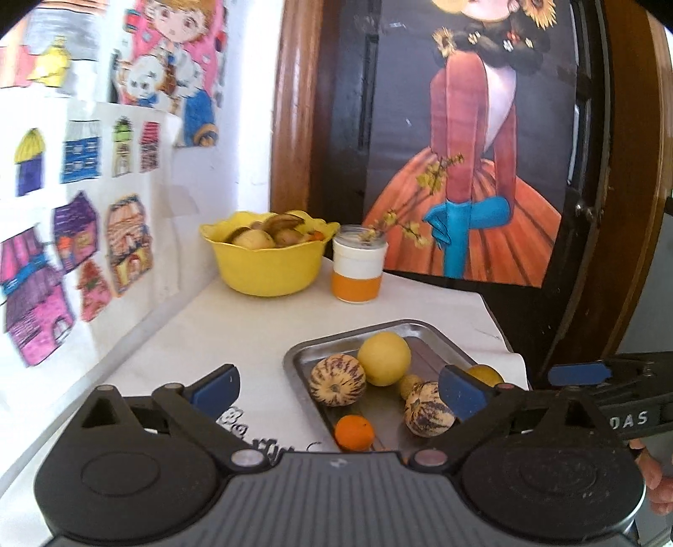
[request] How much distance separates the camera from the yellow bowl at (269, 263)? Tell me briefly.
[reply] About 40.4 cm from the camera.
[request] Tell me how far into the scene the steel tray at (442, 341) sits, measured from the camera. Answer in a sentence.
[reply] I'd say 36.7 cm.
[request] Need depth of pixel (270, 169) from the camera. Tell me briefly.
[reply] Around 53.3 cm.
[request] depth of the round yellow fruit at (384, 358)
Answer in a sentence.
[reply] Its depth is about 29.5 cm.
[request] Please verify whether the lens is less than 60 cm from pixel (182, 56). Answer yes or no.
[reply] Yes
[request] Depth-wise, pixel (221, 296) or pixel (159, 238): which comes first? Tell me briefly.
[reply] Looks like pixel (159, 238).
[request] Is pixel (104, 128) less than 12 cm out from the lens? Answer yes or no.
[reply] No
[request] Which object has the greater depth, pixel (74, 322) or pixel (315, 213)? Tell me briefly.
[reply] Looks like pixel (315, 213).
